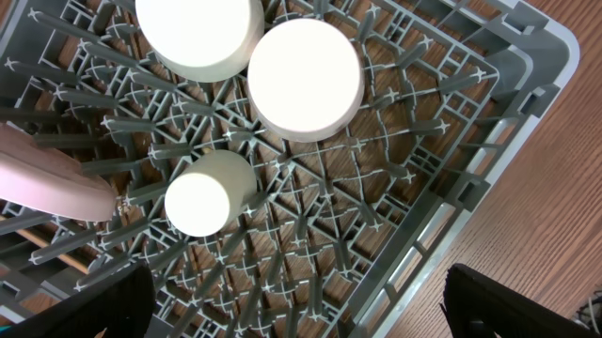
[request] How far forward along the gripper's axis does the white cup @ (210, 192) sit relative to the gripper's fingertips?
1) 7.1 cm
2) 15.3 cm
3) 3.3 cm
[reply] 2
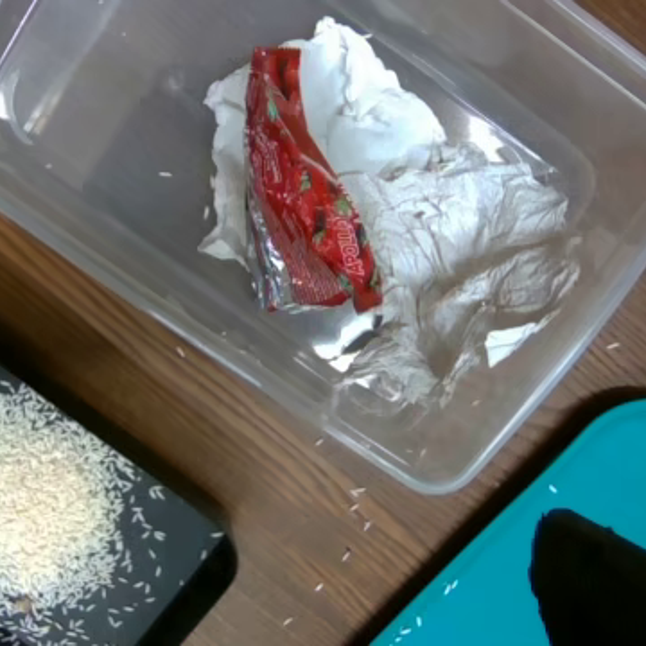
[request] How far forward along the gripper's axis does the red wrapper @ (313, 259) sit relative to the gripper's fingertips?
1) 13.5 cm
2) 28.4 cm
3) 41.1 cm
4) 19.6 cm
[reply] 4
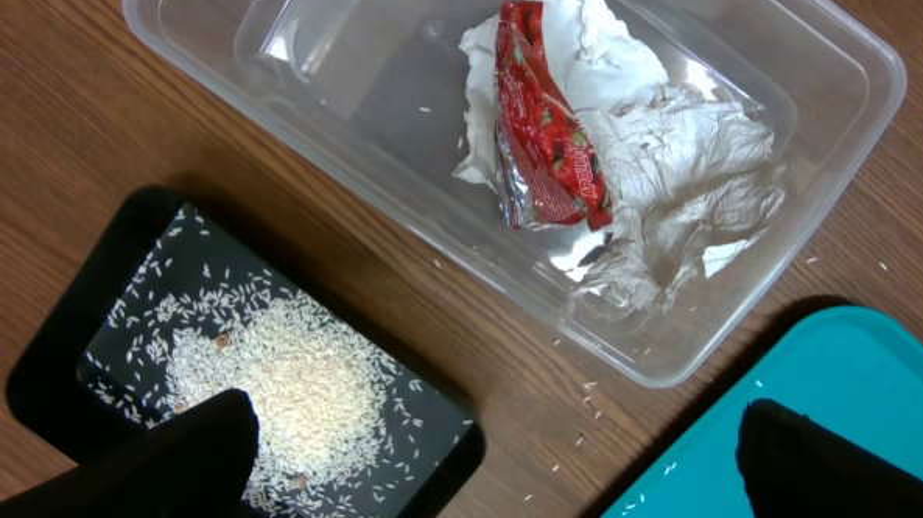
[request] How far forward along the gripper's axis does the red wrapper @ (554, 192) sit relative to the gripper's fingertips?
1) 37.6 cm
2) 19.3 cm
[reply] 2
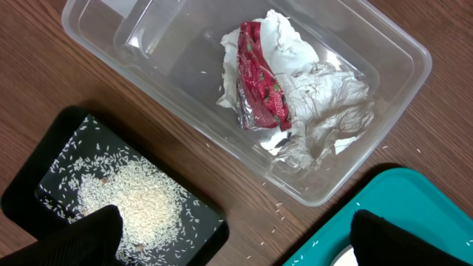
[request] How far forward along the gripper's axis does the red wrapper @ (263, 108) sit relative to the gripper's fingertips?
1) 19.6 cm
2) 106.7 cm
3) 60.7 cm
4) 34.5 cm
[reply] 1
